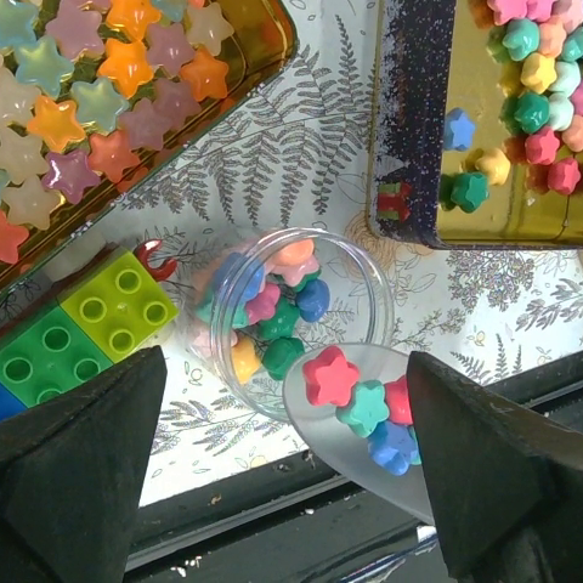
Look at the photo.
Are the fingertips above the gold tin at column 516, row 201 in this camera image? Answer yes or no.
no
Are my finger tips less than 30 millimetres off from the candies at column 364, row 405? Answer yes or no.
no
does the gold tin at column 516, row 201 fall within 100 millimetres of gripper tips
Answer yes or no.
no
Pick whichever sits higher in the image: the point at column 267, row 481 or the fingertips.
the fingertips
